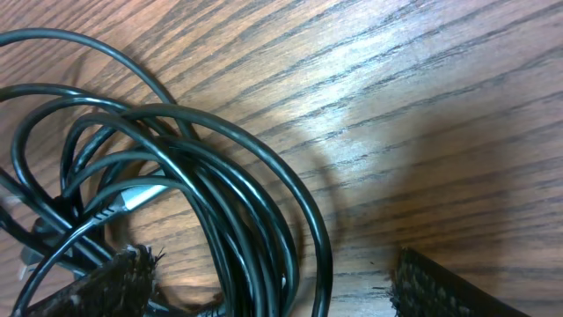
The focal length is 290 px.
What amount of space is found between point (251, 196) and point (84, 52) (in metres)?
0.117

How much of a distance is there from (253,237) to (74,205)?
0.314 feet

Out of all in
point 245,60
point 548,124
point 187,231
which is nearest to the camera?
point 548,124

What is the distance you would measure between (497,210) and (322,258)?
0.055 meters

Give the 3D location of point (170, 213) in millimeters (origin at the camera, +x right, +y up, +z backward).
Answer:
(-51, -26, -133)

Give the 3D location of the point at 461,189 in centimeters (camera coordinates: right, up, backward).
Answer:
(5.7, -1.0, -8.8)

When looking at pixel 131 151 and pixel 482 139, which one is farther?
pixel 131 151

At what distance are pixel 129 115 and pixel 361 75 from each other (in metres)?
0.088

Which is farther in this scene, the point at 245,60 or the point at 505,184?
the point at 245,60

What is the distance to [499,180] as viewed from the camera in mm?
84

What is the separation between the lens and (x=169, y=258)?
136 mm

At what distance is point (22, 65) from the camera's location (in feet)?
0.526

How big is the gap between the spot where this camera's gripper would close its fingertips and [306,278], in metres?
0.023

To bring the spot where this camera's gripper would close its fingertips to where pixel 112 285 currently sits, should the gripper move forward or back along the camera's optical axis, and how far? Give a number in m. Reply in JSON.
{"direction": "back", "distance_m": 0.024}

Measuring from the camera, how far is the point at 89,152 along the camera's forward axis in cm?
13.4

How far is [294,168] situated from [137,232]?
0.090 meters

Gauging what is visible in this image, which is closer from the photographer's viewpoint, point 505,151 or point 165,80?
point 505,151

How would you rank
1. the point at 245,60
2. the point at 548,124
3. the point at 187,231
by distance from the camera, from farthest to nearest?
the point at 187,231 > the point at 245,60 > the point at 548,124

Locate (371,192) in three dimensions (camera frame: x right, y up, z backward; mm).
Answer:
(32, -12, -98)

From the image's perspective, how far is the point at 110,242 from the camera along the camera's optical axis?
15.0cm

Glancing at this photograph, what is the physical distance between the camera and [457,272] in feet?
0.298

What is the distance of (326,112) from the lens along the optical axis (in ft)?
0.329

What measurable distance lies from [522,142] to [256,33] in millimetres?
92

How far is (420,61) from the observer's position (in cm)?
8.8

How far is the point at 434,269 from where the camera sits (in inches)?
3.01

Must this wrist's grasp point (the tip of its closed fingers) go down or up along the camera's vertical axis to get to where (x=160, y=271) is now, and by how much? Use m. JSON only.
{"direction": "down", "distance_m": 0.021}

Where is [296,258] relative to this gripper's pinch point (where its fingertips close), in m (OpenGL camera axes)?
(0.006, -0.002, -0.008)
